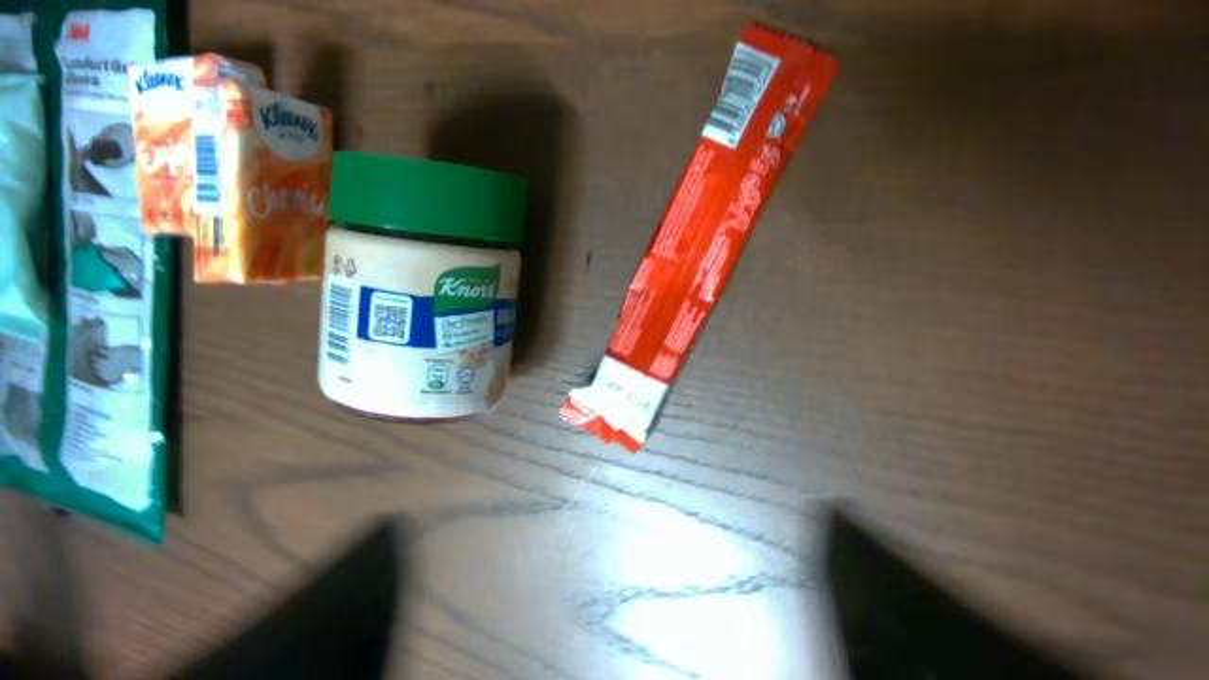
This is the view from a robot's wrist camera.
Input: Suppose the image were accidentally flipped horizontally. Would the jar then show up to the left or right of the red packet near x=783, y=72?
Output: right
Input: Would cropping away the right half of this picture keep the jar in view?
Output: yes
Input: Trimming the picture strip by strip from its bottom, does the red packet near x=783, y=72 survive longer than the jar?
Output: yes
